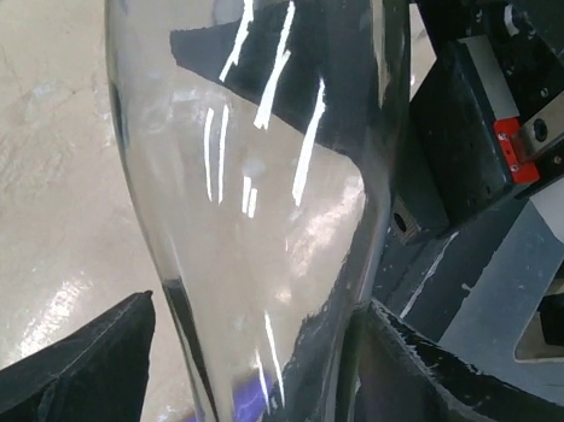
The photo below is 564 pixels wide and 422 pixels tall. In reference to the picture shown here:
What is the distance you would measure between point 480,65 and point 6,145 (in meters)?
0.446

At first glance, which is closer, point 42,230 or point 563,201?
point 563,201

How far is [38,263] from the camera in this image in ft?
1.552

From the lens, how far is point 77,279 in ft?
1.572

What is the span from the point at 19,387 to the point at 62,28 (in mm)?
482

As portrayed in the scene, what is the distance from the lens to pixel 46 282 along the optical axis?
18.65 inches

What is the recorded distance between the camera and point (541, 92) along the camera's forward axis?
0.142 meters

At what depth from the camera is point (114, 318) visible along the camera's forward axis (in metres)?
0.116

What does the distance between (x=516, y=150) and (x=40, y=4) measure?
48.1cm

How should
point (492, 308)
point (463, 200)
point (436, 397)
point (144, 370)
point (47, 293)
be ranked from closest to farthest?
point (436, 397)
point (144, 370)
point (463, 200)
point (47, 293)
point (492, 308)

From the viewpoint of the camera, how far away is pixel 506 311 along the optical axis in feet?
1.803

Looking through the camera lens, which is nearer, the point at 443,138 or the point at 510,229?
the point at 443,138

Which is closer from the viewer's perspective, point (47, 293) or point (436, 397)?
point (436, 397)

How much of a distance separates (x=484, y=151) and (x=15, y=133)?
44.7cm

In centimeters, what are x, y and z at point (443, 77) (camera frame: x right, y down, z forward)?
(5.1, -4.2, 16.4)

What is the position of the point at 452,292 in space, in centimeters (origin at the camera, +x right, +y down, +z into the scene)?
(17.7, 8.5, 53.9)

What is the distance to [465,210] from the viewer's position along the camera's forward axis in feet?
0.550

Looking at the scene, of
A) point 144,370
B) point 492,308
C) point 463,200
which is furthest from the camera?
point 492,308

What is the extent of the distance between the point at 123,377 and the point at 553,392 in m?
0.105

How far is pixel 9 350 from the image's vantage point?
0.464 metres

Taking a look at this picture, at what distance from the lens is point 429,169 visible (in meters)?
0.183

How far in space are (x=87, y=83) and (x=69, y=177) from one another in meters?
0.091

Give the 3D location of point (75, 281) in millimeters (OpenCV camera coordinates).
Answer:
(-191, 66, 479)
